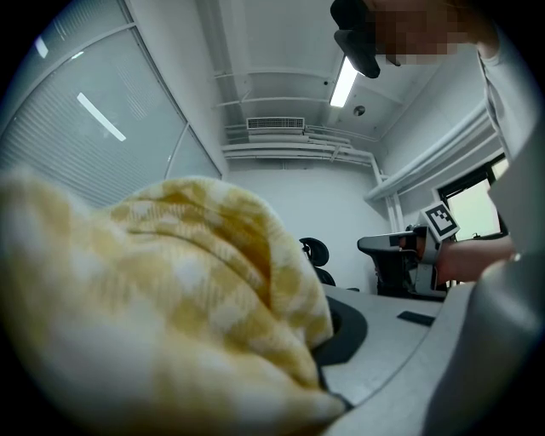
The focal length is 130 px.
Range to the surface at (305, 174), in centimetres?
242.6 centimetres
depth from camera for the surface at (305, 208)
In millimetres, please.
2235 millimetres
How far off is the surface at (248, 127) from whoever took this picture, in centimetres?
173.4 centimetres
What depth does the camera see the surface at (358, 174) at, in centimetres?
247.0 centimetres
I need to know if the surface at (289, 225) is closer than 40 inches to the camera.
no
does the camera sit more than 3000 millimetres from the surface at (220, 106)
no
